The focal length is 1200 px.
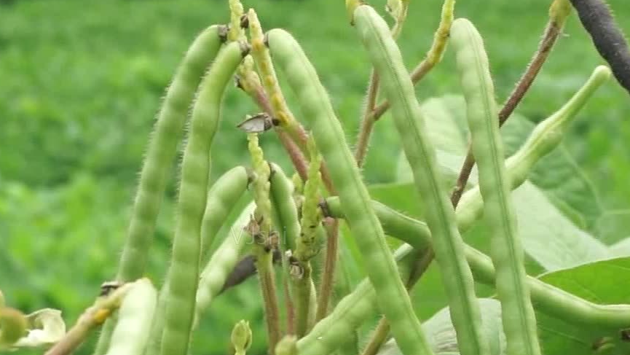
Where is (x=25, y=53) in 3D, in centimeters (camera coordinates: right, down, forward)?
(-135, -58, 556)

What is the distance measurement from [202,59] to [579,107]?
0.14 metres

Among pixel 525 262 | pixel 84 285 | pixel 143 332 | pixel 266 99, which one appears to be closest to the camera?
pixel 143 332

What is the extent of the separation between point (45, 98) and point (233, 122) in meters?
1.09

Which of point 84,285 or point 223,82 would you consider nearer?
point 223,82

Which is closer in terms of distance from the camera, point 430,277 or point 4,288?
point 430,277

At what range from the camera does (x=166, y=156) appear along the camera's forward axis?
0.37m

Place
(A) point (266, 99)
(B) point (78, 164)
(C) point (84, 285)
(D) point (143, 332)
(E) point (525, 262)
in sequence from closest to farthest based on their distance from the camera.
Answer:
(D) point (143, 332) → (A) point (266, 99) → (E) point (525, 262) → (C) point (84, 285) → (B) point (78, 164)

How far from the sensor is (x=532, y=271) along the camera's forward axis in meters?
0.53

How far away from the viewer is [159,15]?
22.2 feet

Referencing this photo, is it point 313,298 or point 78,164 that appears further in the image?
point 78,164

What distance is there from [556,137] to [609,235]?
31cm

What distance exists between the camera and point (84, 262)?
84.5 inches

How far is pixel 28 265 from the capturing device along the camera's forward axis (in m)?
2.13

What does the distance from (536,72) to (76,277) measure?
1.78 meters

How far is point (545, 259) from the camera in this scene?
53 centimetres

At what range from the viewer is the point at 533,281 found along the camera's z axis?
0.41 metres

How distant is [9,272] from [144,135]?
4.58ft

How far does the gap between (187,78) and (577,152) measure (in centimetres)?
244

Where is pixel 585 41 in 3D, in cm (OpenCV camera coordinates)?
(109, -55, 496)

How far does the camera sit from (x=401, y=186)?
56cm

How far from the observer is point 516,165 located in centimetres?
43

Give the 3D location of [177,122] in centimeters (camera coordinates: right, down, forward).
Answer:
(-4, -2, 37)
